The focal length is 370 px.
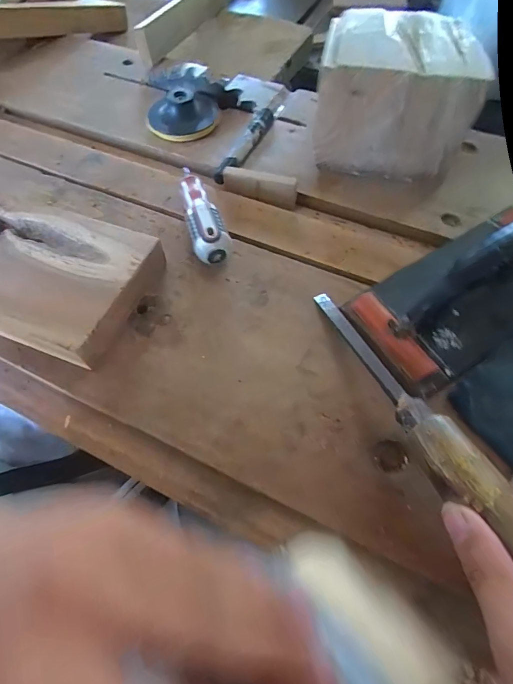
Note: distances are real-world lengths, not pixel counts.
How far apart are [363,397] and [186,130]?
0.368 m

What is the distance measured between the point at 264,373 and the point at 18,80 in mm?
566

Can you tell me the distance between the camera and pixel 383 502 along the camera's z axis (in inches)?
10.37

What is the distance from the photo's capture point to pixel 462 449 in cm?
19.9

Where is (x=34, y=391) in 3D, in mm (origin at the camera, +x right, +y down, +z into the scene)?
(-188, 42, 312)

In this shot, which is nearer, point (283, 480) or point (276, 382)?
point (283, 480)

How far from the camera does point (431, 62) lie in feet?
1.107

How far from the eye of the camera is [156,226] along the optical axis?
381mm

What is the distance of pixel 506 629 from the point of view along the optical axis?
140mm

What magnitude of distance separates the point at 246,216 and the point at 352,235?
11.0 centimetres

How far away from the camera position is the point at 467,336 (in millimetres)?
314

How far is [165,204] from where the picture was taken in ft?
1.314

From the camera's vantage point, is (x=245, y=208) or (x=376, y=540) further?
(x=245, y=208)

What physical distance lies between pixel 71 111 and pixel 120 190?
0.588 ft

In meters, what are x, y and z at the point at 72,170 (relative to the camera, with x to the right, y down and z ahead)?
(-0.214, -0.198, 0.421)

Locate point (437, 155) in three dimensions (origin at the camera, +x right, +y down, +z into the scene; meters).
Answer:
(0.186, -0.192, 0.384)

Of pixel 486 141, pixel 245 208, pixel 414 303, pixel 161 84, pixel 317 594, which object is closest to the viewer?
pixel 317 594

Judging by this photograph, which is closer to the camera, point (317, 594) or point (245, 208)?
point (317, 594)

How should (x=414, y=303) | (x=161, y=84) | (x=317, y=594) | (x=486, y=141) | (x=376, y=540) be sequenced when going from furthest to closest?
(x=161, y=84), (x=486, y=141), (x=414, y=303), (x=376, y=540), (x=317, y=594)

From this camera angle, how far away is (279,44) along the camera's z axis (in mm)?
618

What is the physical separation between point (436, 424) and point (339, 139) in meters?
0.313

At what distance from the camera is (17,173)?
1.395 ft

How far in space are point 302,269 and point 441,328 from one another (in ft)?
0.430
